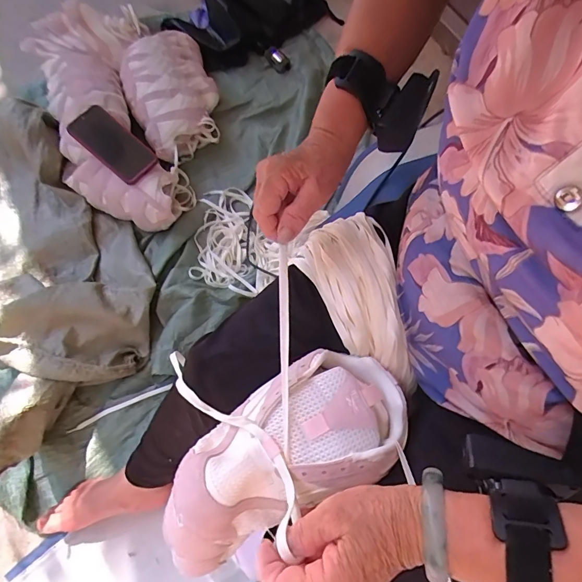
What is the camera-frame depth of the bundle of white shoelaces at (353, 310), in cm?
40.6
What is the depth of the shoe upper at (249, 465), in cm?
34.7
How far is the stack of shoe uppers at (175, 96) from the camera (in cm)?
94.4
